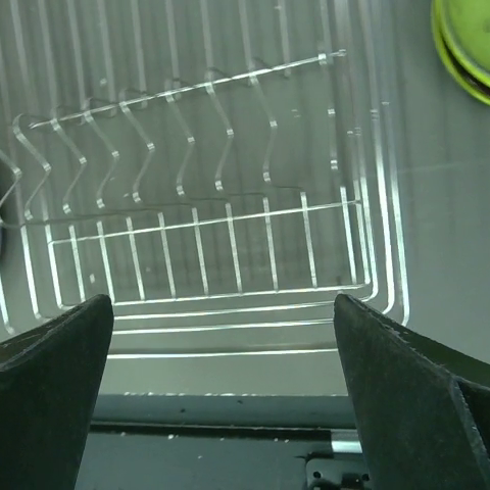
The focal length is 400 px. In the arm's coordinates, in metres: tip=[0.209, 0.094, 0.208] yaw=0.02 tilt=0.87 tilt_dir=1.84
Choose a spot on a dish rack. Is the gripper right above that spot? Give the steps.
Dish rack: pixel (186, 157)
Going straight down, the gripper lands at: (292, 263)
Offset right in the picture: about -0.093 m
Offset up in the picture: about 0.091 m
Picture right, in the arm's axes = (cos(yaw), sin(yaw)) = (cos(0.02), sin(0.02)) = (1.000, 0.020)
Picture up, in the arm's axes = (-sin(yaw), cos(yaw)) = (-0.020, 1.000)
Move = offset right * picture right + offset up * picture up = -0.093 * (1.000, 0.020) + 0.091 * (-0.020, 1.000) = (-0.095, 0.089) m
New position = tip + move = (0.209, 0.094) + (-0.095, 0.089) = (0.114, 0.183) m
Length of the move = sqrt((-0.095)^2 + 0.089^2) = 0.130 m
Lined up (within 0.02 m)? 0.130 >= 0.02, so no
